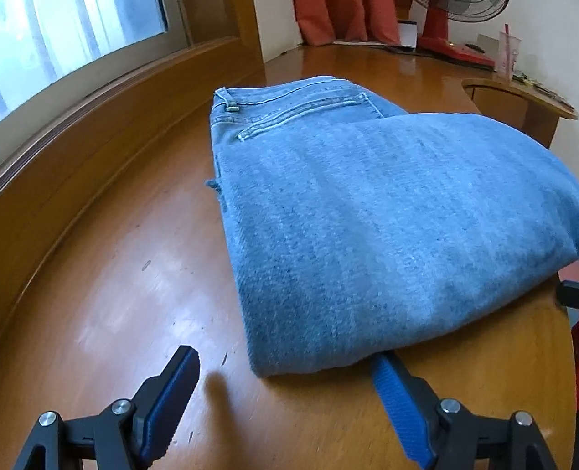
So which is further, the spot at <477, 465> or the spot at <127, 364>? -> The spot at <127, 364>.
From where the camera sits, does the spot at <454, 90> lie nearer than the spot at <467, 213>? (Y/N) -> N.
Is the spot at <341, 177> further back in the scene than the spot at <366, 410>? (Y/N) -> Y.
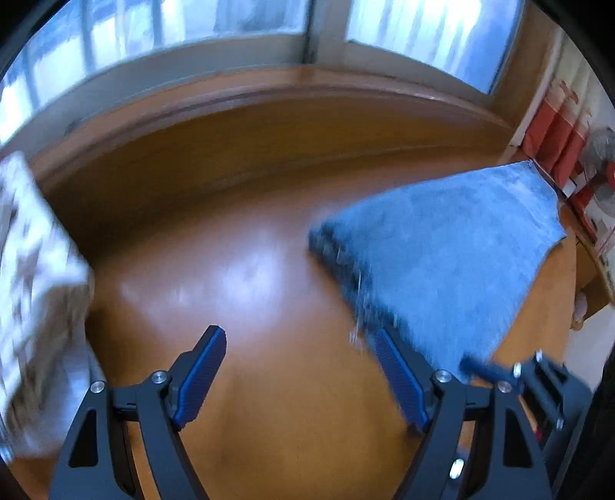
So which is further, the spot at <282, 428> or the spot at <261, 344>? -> The spot at <261, 344>.
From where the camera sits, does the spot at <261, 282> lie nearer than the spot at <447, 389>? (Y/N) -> N.
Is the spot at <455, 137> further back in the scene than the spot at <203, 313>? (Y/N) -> Y.
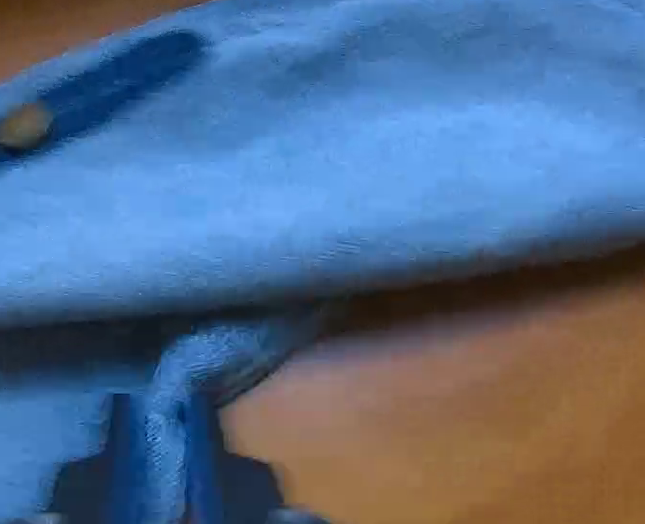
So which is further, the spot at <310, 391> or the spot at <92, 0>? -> The spot at <92, 0>.
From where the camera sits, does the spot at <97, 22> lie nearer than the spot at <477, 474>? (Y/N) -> N.
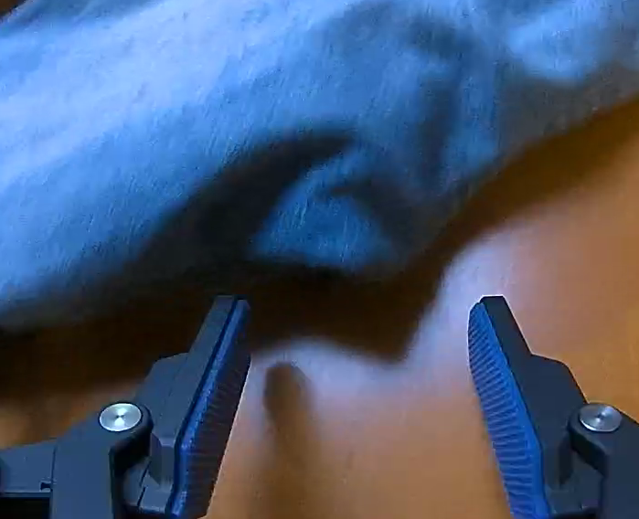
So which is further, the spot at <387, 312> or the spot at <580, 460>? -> The spot at <387, 312>.
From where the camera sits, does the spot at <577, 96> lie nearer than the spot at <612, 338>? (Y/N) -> N.
